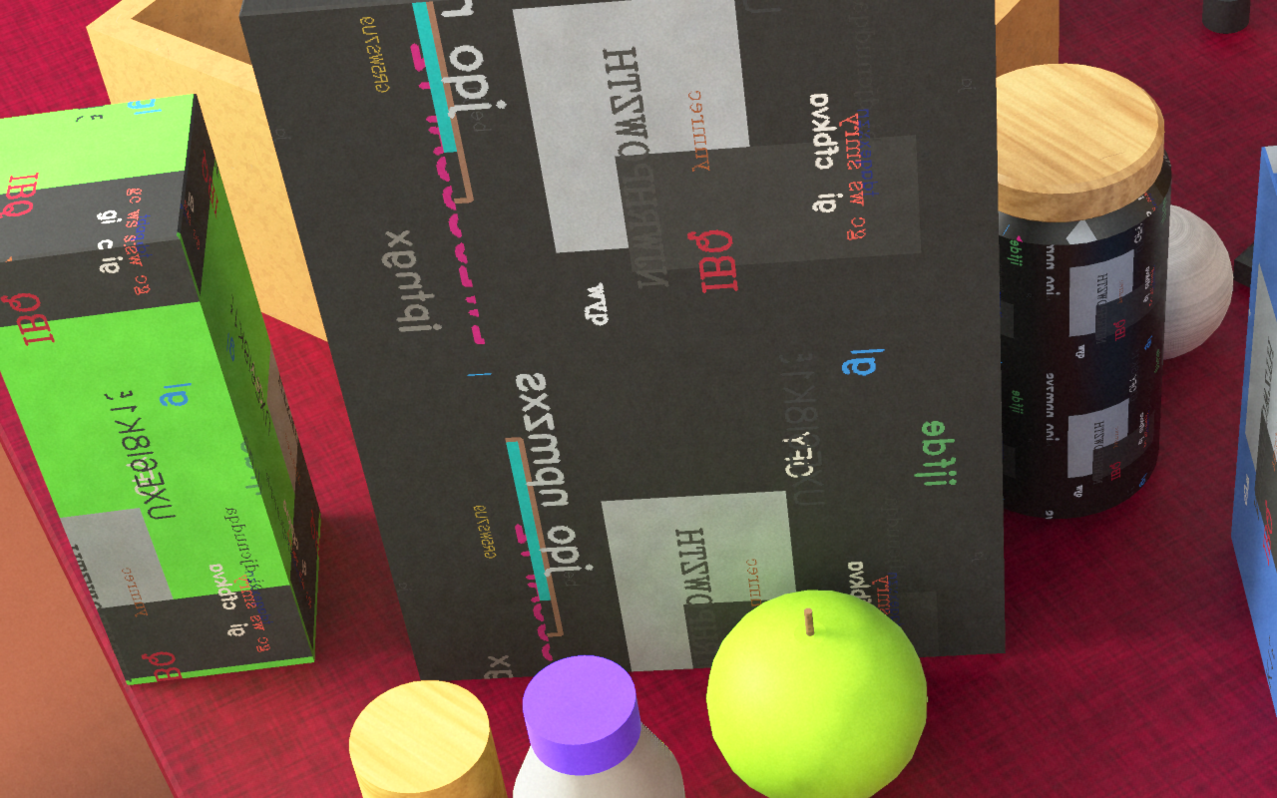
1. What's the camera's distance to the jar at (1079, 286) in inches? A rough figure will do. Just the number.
30
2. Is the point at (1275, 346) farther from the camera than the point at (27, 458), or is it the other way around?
point at (27, 458)
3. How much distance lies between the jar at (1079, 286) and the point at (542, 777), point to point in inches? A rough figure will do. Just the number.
9
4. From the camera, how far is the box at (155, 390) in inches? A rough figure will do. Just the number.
29
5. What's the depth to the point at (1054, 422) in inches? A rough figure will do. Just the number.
32
